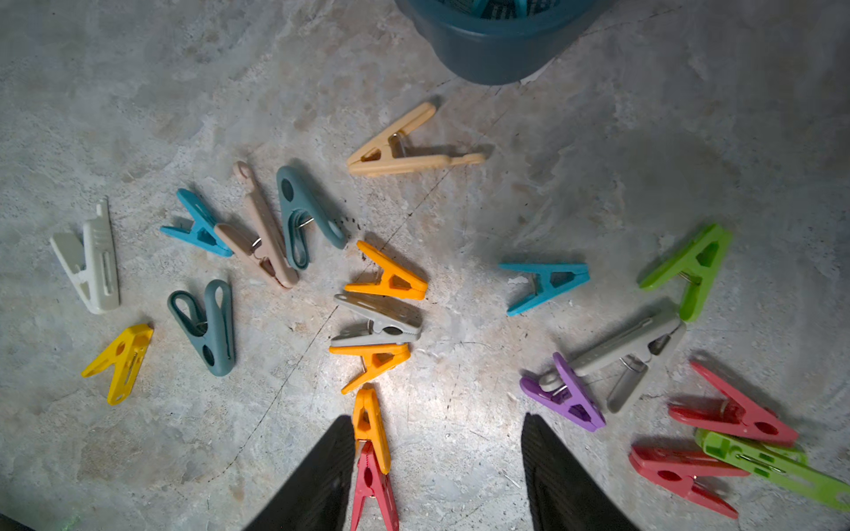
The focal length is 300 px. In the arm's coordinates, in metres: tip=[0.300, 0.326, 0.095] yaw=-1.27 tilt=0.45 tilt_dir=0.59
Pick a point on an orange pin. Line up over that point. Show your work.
Orange pin: at (371, 427)
Where the gripper would land: (450, 346)
Gap right in the image ≈ -0.047 m
Gap up in the image ≈ -0.046 m
Image right, in the arm's axes = (cos(yaw), sin(yaw)) = (cos(-1.27), sin(-1.27)) = (0.296, -0.955)
Image up, in the arm's axes = (-sin(yaw), cos(yaw)) = (0.955, 0.296)
Move = gap right × image right + gap up × image up = -0.047 × (0.296, -0.955) + (-0.046) × (0.955, 0.296) = (-0.058, 0.031) m
Goal = tip + move = (0.300, 0.326) + (-0.058, 0.031) = (0.242, 0.357) m
Length of the move = √((-0.058)² + 0.031²) = 0.066 m
Lined up before the move (within 0.02 m)? 0.066 ≥ 0.02, so no
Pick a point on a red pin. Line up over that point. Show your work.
Red pin: at (376, 490)
Where the gripper would land: (450, 346)
Gap right in the image ≈ -0.043 m
Gap up in the image ≈ -0.083 m
Image right, in the arm's axes = (cos(yaw), sin(yaw)) = (cos(-1.27), sin(-1.27)) = (0.296, -0.955)
Image up, in the arm's axes = (-sin(yaw), cos(yaw)) = (0.955, 0.296)
Move = gap right × image right + gap up × image up = -0.043 × (0.296, -0.955) + (-0.083) × (0.955, 0.296) = (-0.092, 0.016) m
Goal = tip + move = (0.300, 0.326) + (-0.092, 0.016) = (0.208, 0.342) m
Length of the move = √((-0.092)² + 0.016²) = 0.093 m
Lined up before the move (within 0.02 m)? 0.093 ≥ 0.02, so no
